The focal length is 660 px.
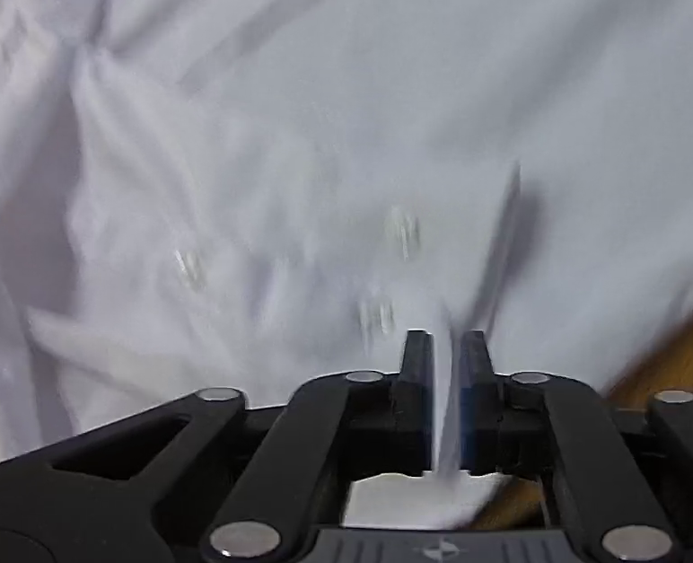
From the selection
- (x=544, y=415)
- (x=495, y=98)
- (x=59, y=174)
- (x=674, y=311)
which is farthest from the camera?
(x=59, y=174)

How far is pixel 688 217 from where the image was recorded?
0.608 ft

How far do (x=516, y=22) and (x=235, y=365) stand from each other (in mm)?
161

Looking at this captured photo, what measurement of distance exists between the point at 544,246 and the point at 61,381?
0.195 metres

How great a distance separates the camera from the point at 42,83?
312 mm

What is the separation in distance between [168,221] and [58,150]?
0.284 feet

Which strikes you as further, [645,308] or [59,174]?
[59,174]

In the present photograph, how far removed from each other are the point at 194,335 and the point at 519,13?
0.169 m

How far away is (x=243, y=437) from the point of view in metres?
0.089

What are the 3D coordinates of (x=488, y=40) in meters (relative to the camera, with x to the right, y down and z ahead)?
(0.053, -0.090, 0.235)

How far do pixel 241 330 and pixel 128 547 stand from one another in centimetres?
14.9

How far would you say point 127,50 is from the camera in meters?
0.303

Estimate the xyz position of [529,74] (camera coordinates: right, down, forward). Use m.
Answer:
(0.065, -0.073, 0.223)

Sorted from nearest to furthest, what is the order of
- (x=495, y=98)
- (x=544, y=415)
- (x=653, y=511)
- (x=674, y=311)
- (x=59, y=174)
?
(x=653, y=511)
(x=544, y=415)
(x=674, y=311)
(x=495, y=98)
(x=59, y=174)

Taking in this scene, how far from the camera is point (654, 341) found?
0.176 metres

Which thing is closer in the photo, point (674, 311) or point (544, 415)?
point (544, 415)

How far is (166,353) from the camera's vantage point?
234 mm

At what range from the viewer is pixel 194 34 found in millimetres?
293

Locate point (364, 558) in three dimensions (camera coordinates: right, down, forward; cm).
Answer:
(0.1, 2.6, 5.9)

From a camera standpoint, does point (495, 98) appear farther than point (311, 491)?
Yes

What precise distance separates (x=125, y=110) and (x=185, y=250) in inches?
3.50

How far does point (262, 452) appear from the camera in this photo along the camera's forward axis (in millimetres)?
78

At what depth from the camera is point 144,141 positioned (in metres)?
0.273
